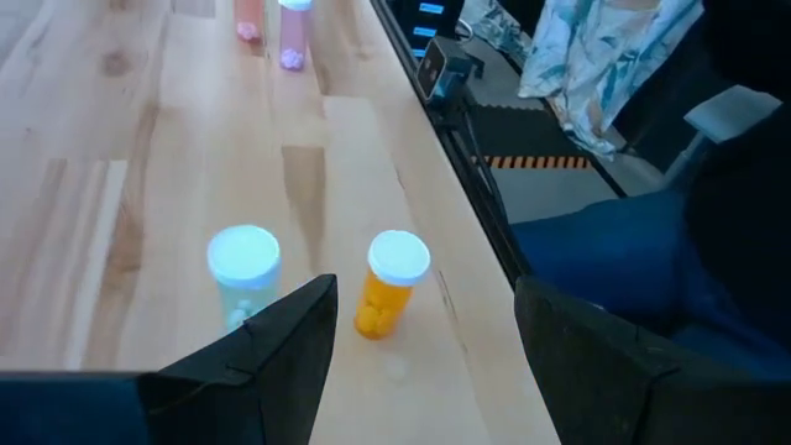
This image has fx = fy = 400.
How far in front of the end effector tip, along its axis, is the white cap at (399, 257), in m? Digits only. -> 0.065
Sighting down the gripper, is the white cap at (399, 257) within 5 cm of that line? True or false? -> True
